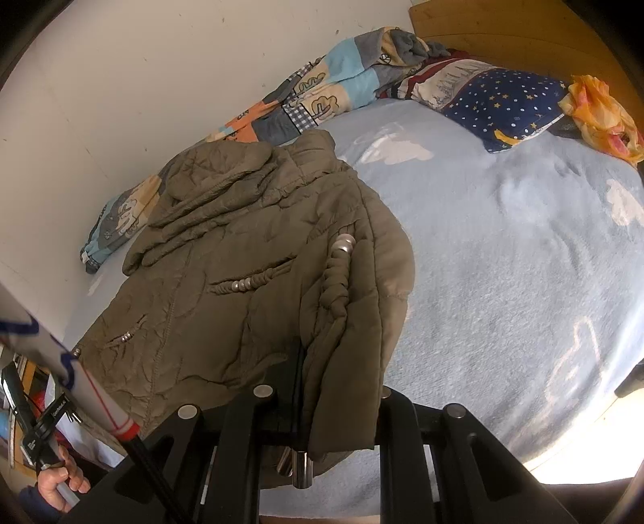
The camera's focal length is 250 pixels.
Prompt: Taking depth into account, what's the distance between the spot at (467, 174) and the spot at (457, 353) in centimeters? Return JSON.
Response: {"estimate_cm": 24.9}

Prompt: Find the distance between the spot at (137, 419) and the camera. I need it in centimeters. Return JSON.
Response: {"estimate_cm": 19.3}

Prompt: what depth is the spot at (374, 140) at
I need it in centimeters. Return JSON.
Response: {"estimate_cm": 43.2}

